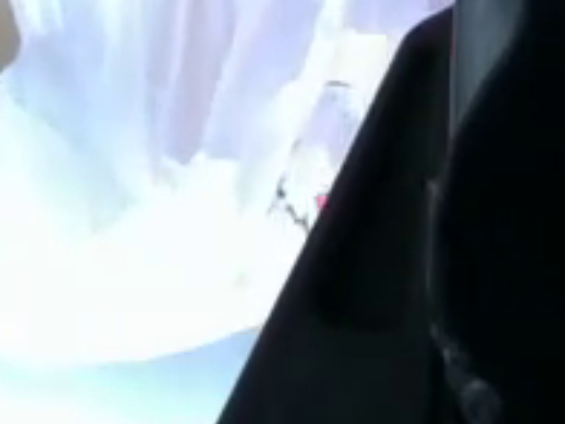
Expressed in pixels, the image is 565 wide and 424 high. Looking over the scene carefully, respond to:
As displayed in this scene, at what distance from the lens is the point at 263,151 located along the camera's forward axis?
253mm

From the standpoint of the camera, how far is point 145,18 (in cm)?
35.9

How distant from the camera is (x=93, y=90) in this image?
0.36 metres

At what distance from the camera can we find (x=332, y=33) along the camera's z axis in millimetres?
243

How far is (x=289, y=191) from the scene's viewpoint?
271 millimetres

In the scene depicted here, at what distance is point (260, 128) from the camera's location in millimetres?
247

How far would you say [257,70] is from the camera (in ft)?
0.78

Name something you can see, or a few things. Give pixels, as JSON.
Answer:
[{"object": "bag", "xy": [191, 177]}]
